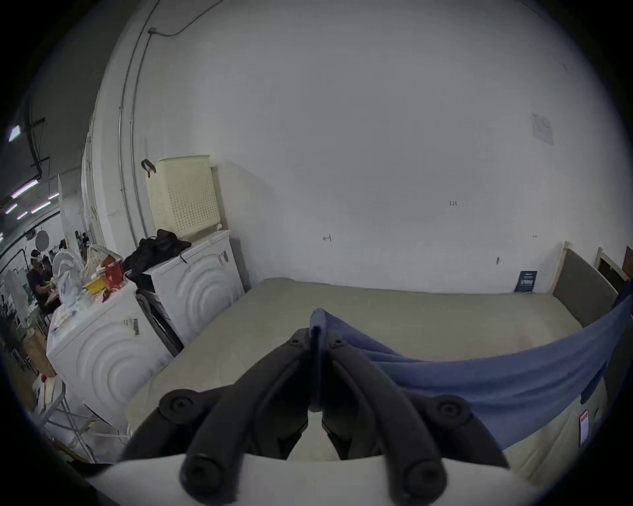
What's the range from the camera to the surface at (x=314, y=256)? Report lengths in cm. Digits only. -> 105.8
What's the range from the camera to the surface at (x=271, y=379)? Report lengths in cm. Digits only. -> 6.3
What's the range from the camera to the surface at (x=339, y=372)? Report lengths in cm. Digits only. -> 7.1
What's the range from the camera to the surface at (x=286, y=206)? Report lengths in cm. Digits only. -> 99.8
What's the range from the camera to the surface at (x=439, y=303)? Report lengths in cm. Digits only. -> 76.2
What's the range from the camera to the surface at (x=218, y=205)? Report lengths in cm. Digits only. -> 114.9
